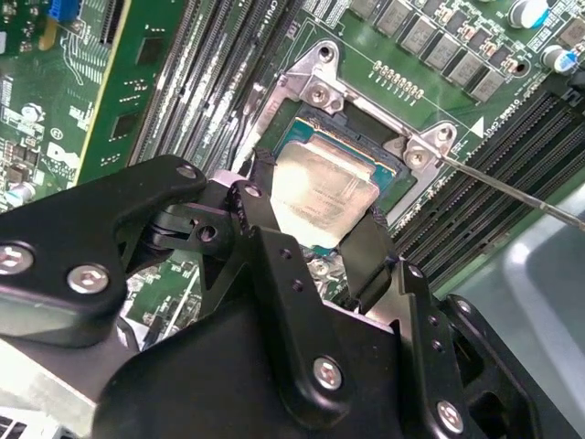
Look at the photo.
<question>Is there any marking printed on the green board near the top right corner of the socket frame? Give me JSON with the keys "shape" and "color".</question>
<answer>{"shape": "triangle", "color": "white"}</answer>
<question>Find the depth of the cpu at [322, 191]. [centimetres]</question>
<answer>about 14.3 centimetres</answer>
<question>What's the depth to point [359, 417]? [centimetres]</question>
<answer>about 6.5 centimetres</answer>
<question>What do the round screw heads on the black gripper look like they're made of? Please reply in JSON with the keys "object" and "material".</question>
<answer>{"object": "screw heads on the gripper", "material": "metal"}</answer>
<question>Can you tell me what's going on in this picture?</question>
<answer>A black robotic gripper is reaching down over a processor in its socket on a green circuit board, with rows of long slots on either side.</answer>
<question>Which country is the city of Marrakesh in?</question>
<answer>Morocco</answer>
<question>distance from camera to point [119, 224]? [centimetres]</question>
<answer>about 7.4 centimetres</answer>
